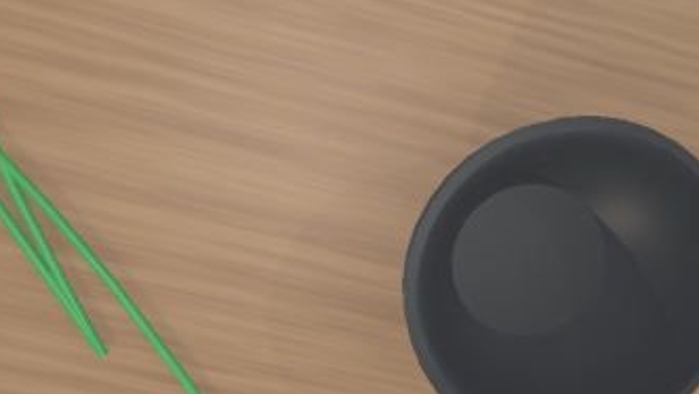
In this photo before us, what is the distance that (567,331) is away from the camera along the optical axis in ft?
0.753

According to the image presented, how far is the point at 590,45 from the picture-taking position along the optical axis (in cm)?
22.2

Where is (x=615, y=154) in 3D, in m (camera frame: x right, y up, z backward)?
(0.074, 0.012, -0.208)

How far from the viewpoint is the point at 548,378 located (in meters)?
0.222

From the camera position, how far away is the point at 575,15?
0.220m

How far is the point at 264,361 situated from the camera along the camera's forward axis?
0.731ft

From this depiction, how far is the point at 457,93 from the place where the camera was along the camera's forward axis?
219mm

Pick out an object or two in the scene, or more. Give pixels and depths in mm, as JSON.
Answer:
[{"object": "bowl", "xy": [573, 283], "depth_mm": 229}]

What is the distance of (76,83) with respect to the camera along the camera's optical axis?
20.2 centimetres

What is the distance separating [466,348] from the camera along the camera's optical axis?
0.219 metres

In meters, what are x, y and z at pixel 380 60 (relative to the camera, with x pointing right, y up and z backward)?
(0.009, 0.041, -0.214)

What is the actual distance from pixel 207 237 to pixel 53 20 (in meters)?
0.078

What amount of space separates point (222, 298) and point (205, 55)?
0.074 m
